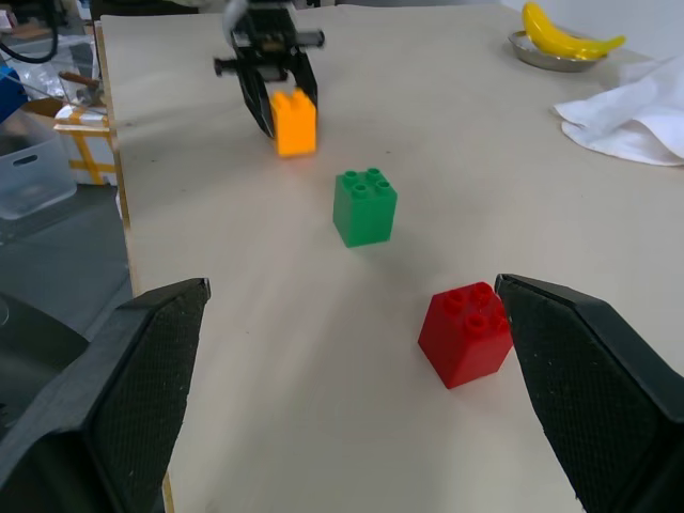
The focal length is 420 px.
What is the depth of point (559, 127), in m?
0.450
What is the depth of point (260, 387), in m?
0.200
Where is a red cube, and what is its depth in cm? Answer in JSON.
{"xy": [465, 333], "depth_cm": 18.4}
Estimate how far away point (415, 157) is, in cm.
37.4
